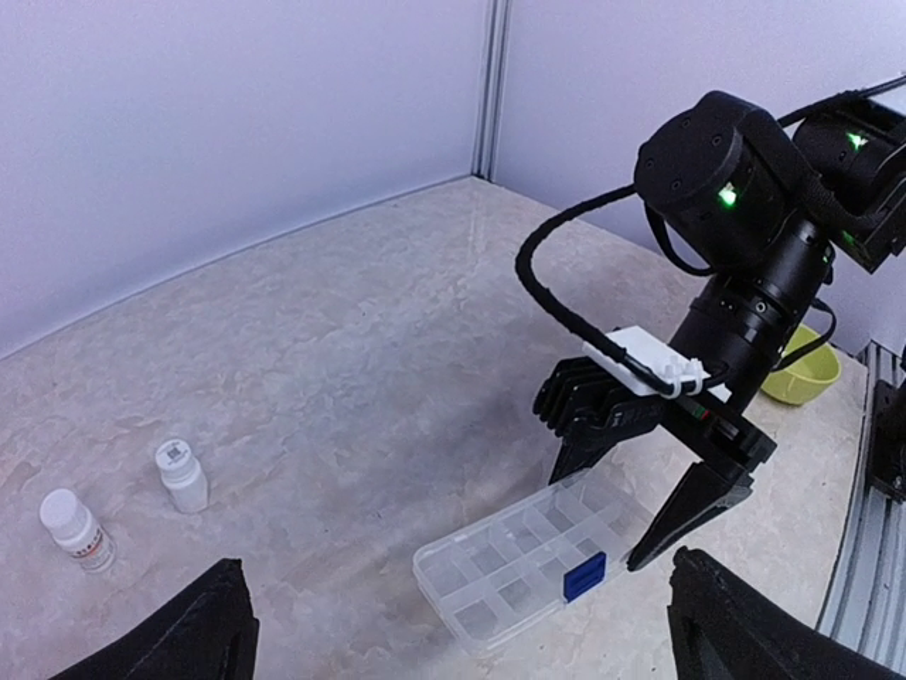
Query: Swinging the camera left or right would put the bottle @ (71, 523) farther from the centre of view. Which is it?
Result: right
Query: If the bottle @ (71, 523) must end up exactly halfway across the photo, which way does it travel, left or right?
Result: right
